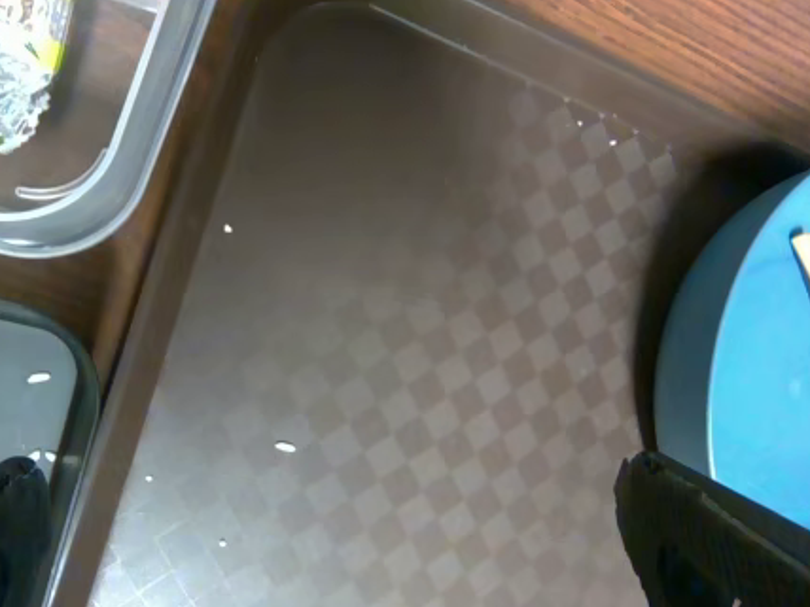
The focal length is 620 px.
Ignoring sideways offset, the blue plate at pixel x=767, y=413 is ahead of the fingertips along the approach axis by 14.2 centimeters.
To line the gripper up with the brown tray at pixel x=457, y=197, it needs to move 4.9 centimeters right.
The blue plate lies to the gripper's right.
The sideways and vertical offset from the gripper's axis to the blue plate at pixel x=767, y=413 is 19.3 centimeters right and 10.1 centimeters down.
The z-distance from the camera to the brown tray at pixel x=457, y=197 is 23.0 centimeters.
